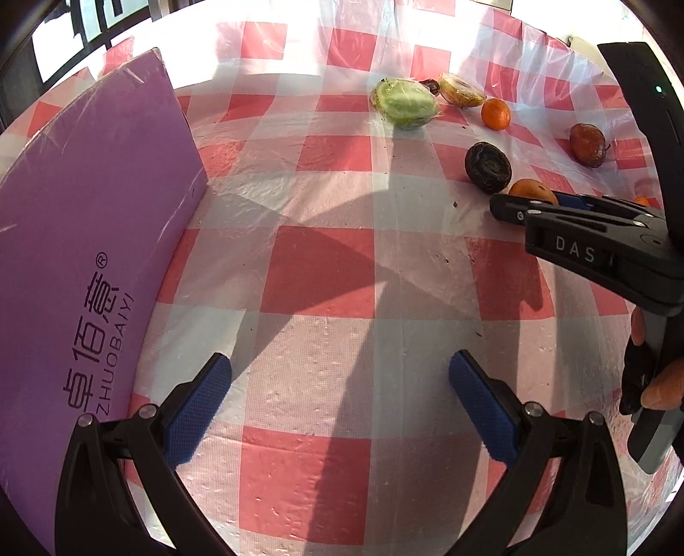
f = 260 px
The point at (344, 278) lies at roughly 5 in from the camera.
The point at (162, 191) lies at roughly 5 in from the camera.
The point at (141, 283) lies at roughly 4 in from the camera.
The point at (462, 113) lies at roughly 10 in from the camera.
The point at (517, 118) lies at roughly 10 in from the camera.
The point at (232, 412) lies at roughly 4 in from the camera.
